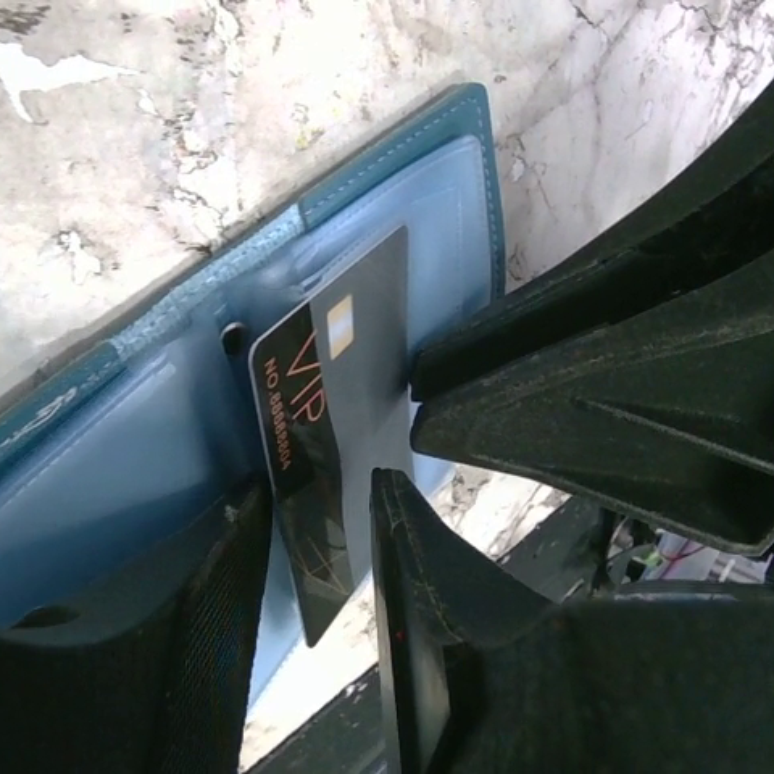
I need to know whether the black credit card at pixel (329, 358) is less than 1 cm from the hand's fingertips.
no
